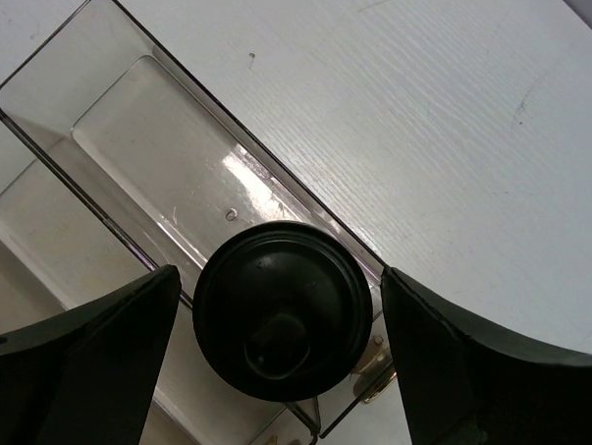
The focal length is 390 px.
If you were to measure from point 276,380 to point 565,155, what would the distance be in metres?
0.23

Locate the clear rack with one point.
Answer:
(119,109)

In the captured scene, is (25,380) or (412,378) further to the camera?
(412,378)

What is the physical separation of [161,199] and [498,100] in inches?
8.78

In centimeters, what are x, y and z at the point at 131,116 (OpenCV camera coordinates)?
(-10.5, -6.7, 24.5)

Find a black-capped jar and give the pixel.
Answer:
[277, 335]

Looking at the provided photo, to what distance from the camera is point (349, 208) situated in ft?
0.80

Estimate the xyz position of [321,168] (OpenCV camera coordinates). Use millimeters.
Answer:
(16, -34, 244)

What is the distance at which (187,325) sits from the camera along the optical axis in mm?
239

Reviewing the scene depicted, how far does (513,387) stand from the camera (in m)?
0.06

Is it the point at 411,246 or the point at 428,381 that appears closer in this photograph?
the point at 428,381

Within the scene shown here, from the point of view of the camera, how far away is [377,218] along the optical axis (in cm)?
24.2

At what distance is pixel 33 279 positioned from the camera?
240 mm

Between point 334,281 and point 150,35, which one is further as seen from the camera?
point 150,35

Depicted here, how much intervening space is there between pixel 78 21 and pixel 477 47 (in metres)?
0.26

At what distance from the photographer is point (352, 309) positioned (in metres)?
0.13

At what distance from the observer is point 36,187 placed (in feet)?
0.80

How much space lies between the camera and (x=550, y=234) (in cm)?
24.2

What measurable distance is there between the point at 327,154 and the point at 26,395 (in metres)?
0.20
